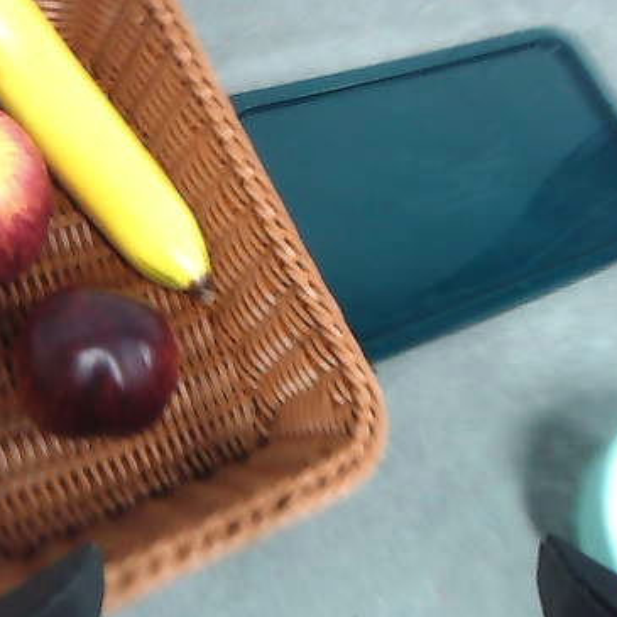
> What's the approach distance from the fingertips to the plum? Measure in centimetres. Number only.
15.8
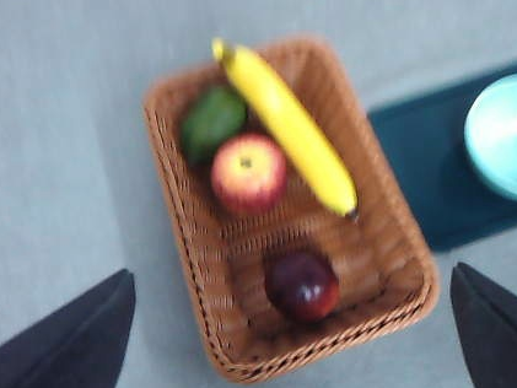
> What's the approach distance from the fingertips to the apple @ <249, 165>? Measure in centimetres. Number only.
34.4
